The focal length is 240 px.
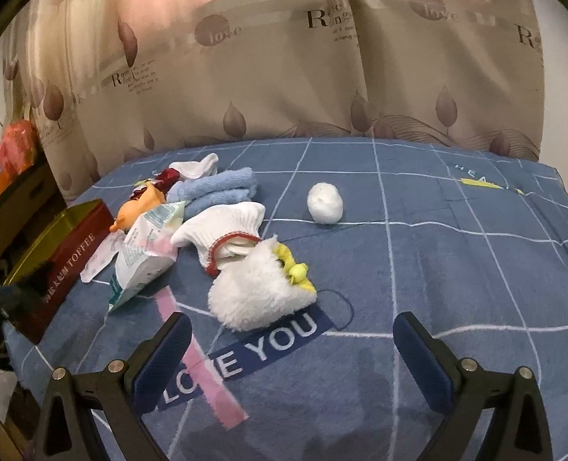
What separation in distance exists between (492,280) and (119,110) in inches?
33.97

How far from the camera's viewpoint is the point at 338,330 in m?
0.150

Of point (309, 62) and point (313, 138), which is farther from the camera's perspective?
point (313, 138)

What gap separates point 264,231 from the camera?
25.1cm

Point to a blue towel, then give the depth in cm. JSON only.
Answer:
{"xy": [215, 188], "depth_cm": 27.1}

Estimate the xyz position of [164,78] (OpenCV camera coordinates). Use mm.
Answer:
(-280, -357, 424)

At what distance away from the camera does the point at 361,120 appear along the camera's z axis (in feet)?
1.377

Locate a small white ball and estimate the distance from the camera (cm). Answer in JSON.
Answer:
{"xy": [325, 204], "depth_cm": 22.5}

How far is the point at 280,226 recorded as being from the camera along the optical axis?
0.252m

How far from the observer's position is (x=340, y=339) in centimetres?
14.4

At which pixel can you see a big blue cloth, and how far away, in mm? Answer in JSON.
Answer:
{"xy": [449, 275], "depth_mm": 166}

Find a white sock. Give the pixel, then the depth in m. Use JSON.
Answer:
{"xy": [224, 225], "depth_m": 0.204}

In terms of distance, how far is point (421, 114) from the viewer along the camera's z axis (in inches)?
15.09

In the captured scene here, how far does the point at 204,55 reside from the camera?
390 mm

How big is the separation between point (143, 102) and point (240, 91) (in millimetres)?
279

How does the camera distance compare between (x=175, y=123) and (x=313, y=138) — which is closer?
(x=313, y=138)

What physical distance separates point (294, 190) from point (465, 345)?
0.847 feet

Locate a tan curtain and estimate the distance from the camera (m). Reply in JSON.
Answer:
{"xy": [294, 77], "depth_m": 0.404}

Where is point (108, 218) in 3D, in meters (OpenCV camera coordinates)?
(-0.266, -0.022, 0.291)

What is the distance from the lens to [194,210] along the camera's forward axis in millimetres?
274

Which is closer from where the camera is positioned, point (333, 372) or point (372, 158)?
point (333, 372)

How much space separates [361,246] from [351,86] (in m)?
0.326
